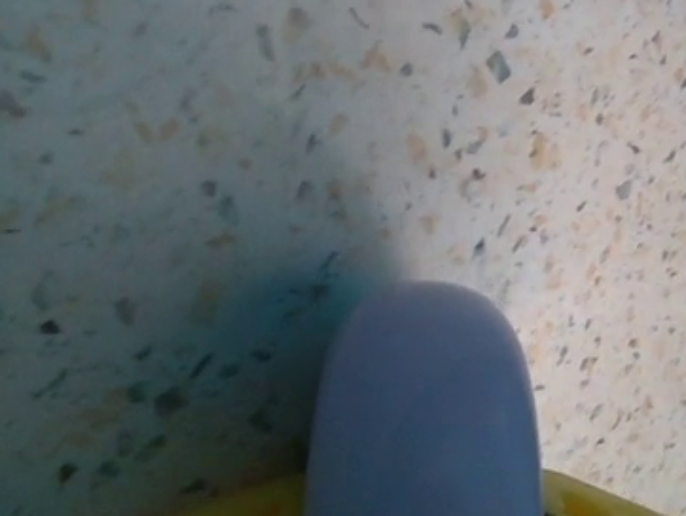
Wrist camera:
In camera coordinates, the lavender case seen at <419, 490> has a depth of 0.05 m.
Weighing the point at <677, 363> against the point at <82, 323> for camera distance, the nearer is the point at <82, 323>.
Between the point at <88, 135> and the point at <527, 331>, the one closer to the camera is the point at <88, 135>.
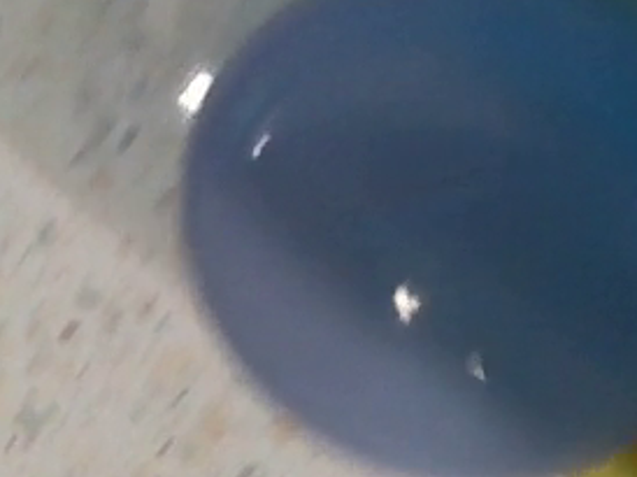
In camera coordinates, the lavender charging case seen at <468, 212> has a depth of 0.08 m.
Weighing the point at <633, 19> against the point at <170, 238> for camera distance, the nearer is the point at <633, 19>.
Between the point at <359, 475> and the point at <312, 292>, the one closer to the camera is the point at <312, 292>.
